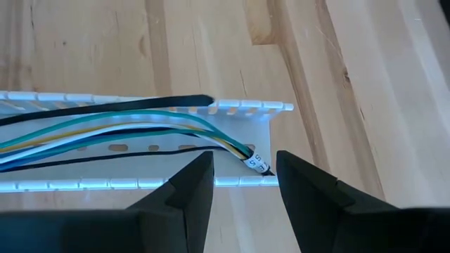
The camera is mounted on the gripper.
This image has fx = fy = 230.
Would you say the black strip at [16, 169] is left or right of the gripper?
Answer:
Left
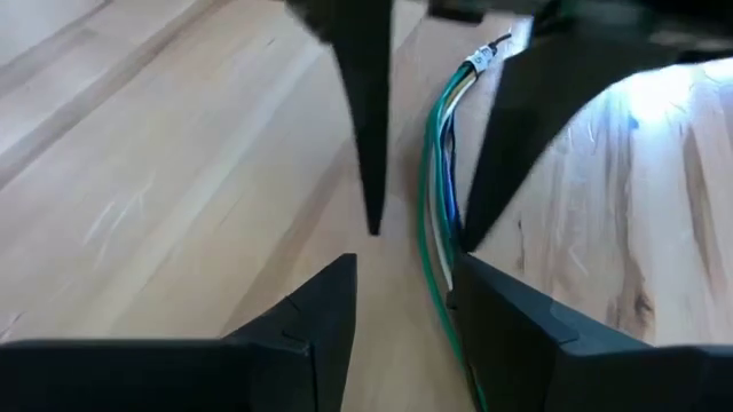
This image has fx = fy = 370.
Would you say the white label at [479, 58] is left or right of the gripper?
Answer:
Right
